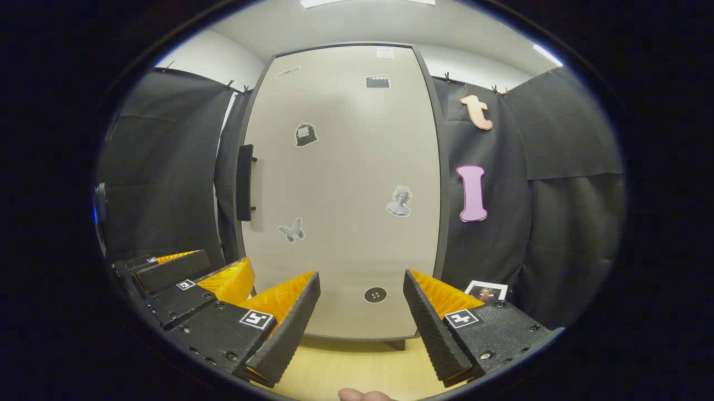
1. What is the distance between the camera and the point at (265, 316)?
6.2 cm, roughly.
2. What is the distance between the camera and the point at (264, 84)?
26.5 cm, roughly.
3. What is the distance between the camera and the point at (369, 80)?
25.4 cm, roughly.
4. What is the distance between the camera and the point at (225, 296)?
7.5 cm, roughly.
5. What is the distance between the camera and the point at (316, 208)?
27.3 cm, roughly.
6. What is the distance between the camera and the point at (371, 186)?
26.8 cm, roughly.
